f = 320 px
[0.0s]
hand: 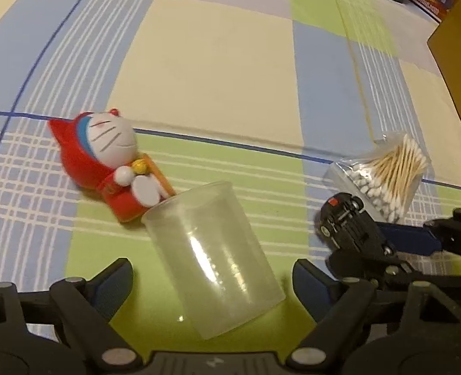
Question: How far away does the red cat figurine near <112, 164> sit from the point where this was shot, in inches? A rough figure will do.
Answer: 6

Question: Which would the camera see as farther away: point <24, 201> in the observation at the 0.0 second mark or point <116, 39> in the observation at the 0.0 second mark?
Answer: point <116, 39> in the observation at the 0.0 second mark

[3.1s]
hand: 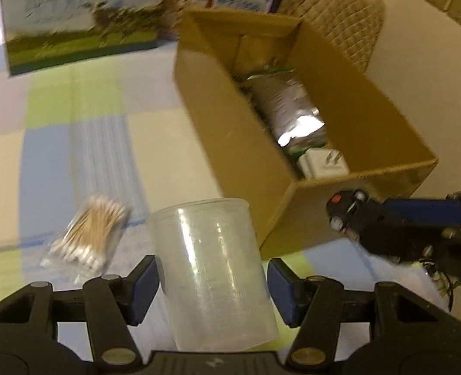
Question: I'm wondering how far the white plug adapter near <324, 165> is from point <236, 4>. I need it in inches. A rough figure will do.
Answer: 14

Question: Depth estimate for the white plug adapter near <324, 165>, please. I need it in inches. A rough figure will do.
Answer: 16

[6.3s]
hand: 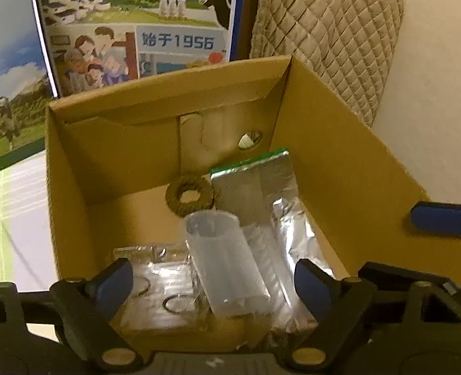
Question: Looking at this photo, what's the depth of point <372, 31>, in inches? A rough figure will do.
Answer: 22

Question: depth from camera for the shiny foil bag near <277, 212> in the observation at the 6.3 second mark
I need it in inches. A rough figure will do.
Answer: 10

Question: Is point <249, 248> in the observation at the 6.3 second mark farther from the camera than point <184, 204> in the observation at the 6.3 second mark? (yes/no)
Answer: No.

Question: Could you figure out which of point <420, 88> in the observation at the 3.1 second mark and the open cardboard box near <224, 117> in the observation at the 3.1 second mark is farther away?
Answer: point <420, 88> in the observation at the 3.1 second mark

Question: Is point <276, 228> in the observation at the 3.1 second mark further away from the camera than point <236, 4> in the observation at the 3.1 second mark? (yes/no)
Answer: No.

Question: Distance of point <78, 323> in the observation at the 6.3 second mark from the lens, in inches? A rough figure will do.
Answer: 3

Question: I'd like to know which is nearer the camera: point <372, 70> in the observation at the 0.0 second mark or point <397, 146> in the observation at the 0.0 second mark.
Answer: point <397, 146> in the observation at the 0.0 second mark

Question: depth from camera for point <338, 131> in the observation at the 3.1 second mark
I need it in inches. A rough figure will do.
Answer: 19

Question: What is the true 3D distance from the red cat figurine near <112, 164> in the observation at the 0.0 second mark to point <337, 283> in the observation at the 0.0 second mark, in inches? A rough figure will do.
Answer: 5

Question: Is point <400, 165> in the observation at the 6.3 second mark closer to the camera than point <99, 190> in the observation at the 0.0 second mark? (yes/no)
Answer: No.

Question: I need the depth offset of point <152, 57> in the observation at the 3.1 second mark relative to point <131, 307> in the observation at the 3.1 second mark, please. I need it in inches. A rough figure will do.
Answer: 17

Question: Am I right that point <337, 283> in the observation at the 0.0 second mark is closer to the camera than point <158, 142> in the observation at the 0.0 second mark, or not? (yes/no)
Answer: Yes.

